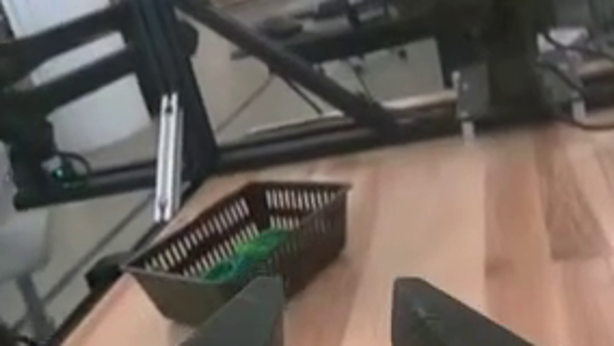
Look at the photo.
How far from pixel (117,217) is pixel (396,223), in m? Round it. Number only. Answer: 0.35
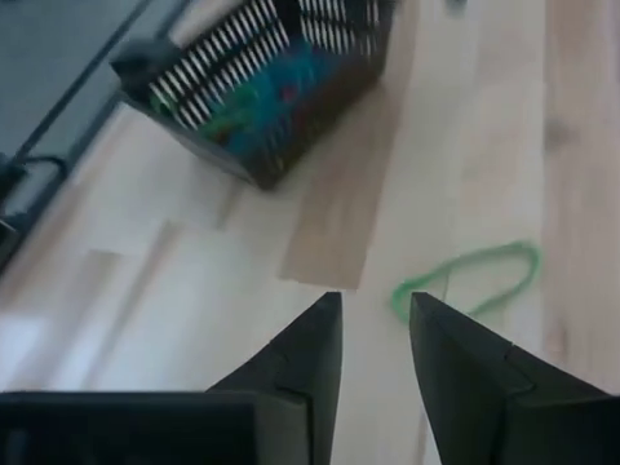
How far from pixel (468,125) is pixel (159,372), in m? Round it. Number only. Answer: 0.23
